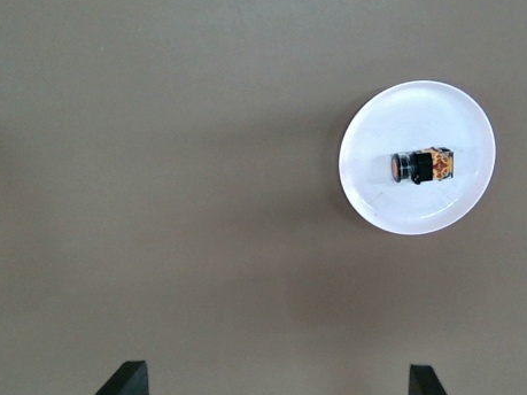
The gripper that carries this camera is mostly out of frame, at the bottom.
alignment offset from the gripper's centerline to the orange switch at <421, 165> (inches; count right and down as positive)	5.6, -2.9
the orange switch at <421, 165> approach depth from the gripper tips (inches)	14.1
